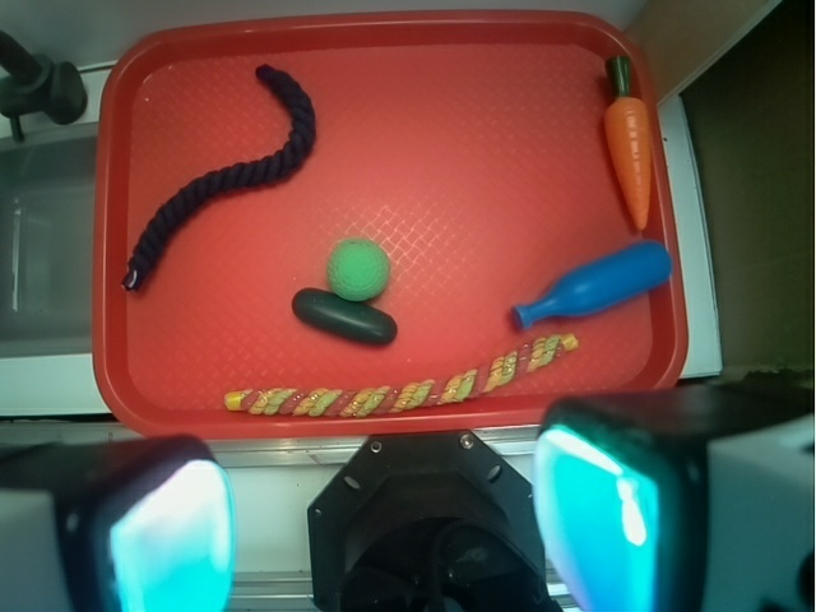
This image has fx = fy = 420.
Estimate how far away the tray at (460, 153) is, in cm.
29.8
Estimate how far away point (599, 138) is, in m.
0.311
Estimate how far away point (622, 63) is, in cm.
29.9
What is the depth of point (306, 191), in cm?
29.8
